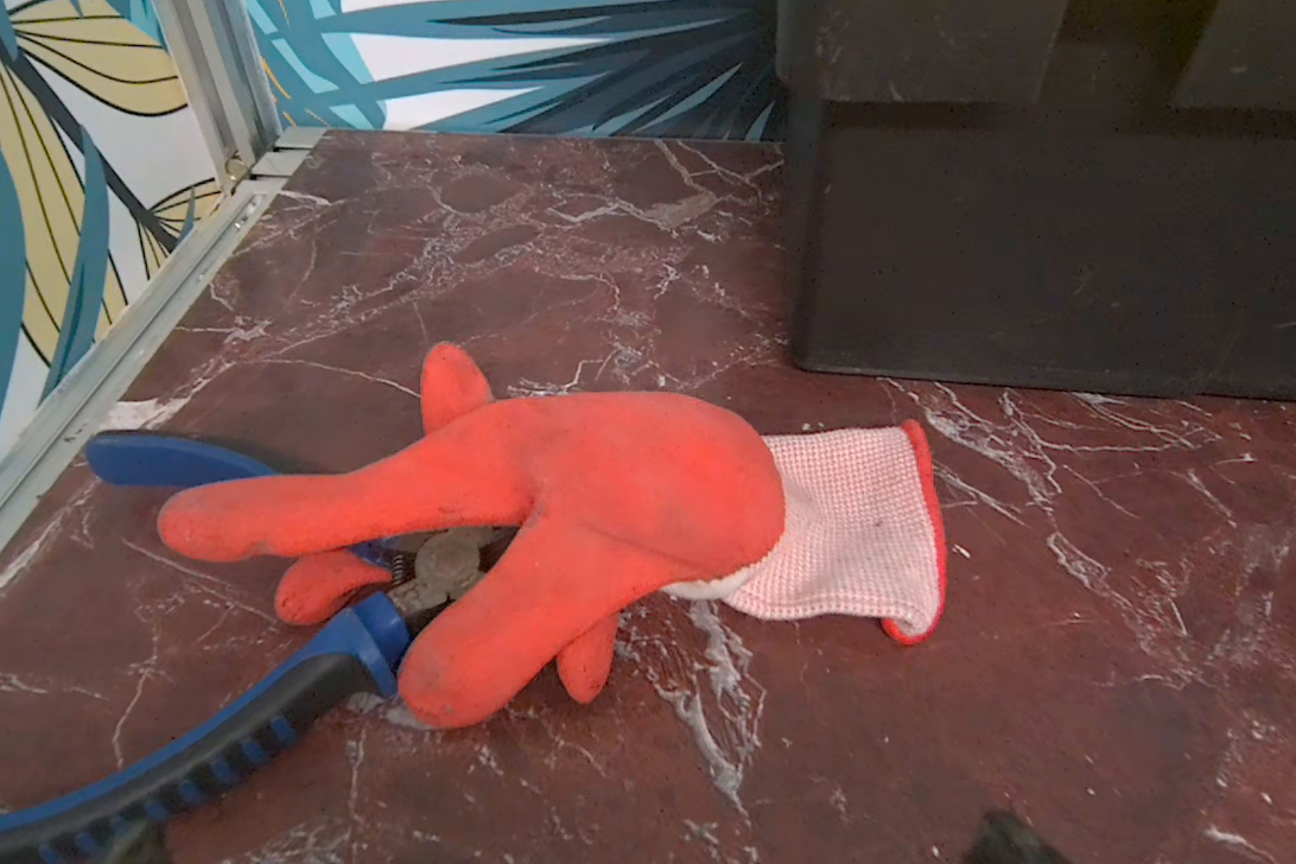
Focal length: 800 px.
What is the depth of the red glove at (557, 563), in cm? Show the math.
Actual size ≈ 7.7 cm
Endpoints: (526, 398), (583, 700)
Size in the image = √((583 - 526)² + (700 - 398)²) = 307 px
Depth = focal length × actual size / size in the image = 800 × 7.7 / 307 = 20.1 cm
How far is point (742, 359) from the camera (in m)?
0.292
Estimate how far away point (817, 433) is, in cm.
25.4
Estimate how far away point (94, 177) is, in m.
0.392
